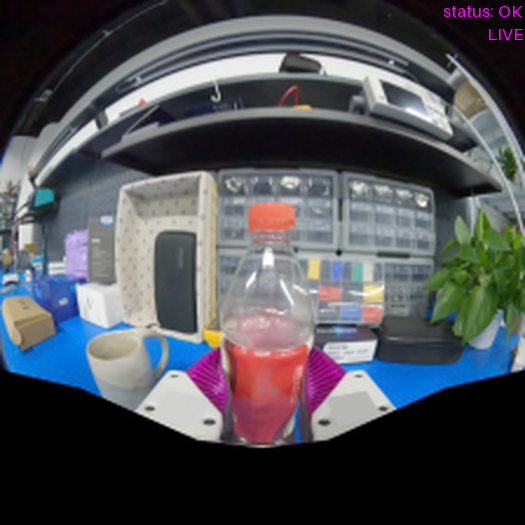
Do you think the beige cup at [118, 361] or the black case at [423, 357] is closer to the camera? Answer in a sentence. It's the beige cup.
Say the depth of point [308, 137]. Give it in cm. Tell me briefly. About 36.5 centimetres from the camera.
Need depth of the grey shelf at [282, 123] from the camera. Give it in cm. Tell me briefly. About 31.5 centimetres from the camera.
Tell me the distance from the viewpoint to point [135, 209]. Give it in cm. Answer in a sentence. The depth is 44.6 centimetres.
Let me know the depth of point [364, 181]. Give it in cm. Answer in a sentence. Its depth is about 40.2 centimetres.
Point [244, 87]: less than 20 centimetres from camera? no
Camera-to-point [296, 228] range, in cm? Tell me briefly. Close to 43.7 centimetres.
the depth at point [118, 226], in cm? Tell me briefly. 39.6 centimetres from the camera.
